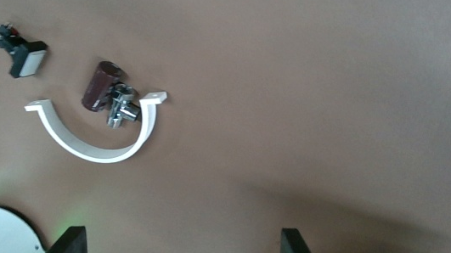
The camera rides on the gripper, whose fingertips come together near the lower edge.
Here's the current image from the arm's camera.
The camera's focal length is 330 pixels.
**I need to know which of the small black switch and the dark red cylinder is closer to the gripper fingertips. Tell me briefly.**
Pretty sure it's the dark red cylinder.

